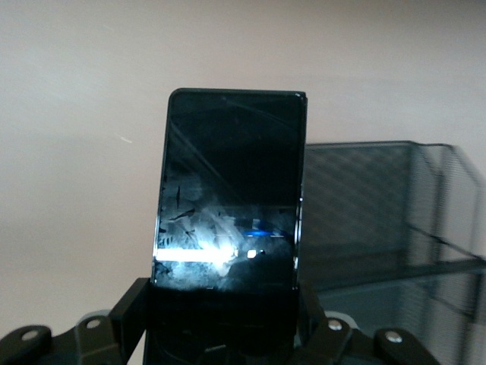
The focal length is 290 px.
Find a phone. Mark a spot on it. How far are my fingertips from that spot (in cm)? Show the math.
Where the fingertips would meet: pixel (225, 290), depth ~ 16.4 cm
Phone: pixel (228, 220), depth ~ 14.4 cm
Forward = object depth - fingertip depth = 14.4 - 16.4 = -2.0 cm
Right of the fingertips ~ 0.3 cm
Down from the fingertips ~ -4.2 cm
Distance = sqrt(forward**2 + right**2 + down**2) = sqrt((-2.0)**2 + 0.3**2 + (-4.2)**2) = 4.7 cm
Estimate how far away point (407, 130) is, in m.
0.45
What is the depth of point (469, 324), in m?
0.37
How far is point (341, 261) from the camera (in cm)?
46.7
